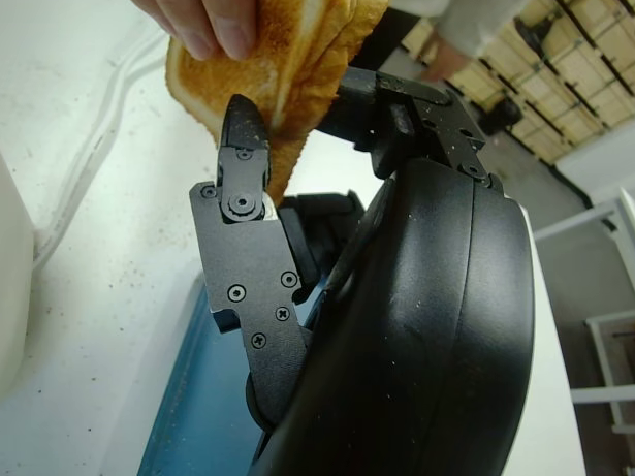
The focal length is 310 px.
nearer to lens (the point at (527,94) / the point at (562,7)) - the point at (562,7)
deeper object, the point at (264,355) vs the point at (234,339) - the point at (234,339)
the point at (234,339) to the point at (53,353) straight line - 3.9 inches
estimated depth of the point at (53,353) - 6.4 inches
estimated depth of the point at (494,400) - 2.1 inches
the point at (158,46) camera range - 11.0 inches
